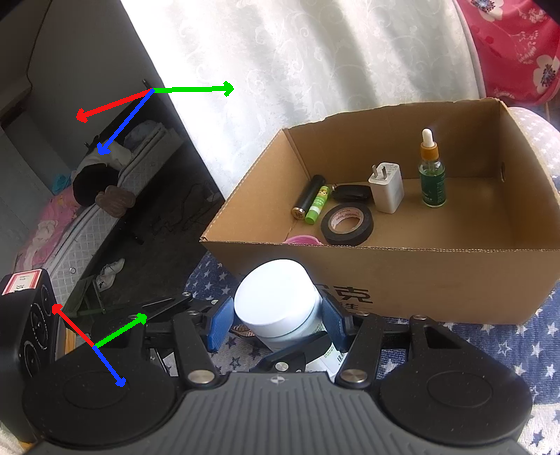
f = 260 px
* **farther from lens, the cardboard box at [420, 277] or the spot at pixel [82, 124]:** the spot at pixel [82, 124]
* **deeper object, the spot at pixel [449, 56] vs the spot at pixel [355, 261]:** the spot at pixel [449, 56]
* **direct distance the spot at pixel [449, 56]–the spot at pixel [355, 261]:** 103.9 centimetres
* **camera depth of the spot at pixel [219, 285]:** 36.5 centimetres
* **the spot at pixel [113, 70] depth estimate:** 172.0 centimetres
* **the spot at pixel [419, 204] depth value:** 29.3 centimetres
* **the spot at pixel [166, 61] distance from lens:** 31.9 centimetres
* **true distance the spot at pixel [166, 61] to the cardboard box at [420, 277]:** 44.3 centimetres
